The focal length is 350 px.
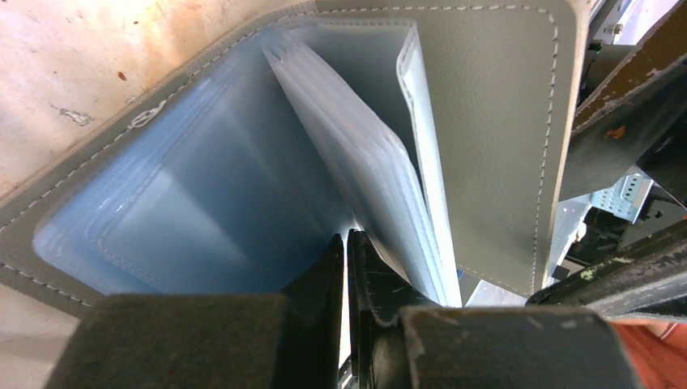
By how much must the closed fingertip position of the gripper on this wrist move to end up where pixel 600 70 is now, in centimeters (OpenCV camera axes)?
(22.6, -13.1, 16.2)

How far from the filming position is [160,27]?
8.0 cm

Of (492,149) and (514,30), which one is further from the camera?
(492,149)

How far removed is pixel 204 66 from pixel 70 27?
28mm

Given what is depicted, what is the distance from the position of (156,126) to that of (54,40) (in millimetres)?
23

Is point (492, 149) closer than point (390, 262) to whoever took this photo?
Yes

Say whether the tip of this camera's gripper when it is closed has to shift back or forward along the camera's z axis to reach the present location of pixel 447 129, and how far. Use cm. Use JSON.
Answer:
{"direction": "back", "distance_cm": 4.3}

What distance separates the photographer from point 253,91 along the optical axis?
0.314 ft

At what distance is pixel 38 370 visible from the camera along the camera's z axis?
30 mm

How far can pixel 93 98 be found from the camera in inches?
2.98

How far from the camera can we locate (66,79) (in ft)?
0.234

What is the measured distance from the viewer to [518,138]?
0.316 feet

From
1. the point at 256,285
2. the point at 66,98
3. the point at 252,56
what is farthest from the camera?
the point at 256,285

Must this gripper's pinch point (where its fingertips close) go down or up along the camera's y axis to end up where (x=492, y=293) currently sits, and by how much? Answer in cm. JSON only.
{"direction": "down", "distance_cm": 8.8}

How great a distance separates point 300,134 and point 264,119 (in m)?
0.014

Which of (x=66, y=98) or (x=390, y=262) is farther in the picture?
(x=390, y=262)

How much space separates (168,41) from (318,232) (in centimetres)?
7.7

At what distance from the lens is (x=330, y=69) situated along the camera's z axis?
0.087 m

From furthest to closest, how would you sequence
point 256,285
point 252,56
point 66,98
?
point 256,285 → point 252,56 → point 66,98

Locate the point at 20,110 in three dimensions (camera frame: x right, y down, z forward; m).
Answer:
(-0.064, -0.016, 0.068)

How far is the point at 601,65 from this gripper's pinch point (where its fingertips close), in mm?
310

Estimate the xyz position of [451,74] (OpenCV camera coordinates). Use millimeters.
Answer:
(27, -31, 91)

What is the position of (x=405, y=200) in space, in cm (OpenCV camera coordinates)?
(1.4, 0.2, 8.9)

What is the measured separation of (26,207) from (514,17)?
0.363 ft

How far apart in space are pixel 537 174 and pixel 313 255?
2.89 inches

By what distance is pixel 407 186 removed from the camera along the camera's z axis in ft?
0.283

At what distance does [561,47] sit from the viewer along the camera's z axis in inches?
2.90
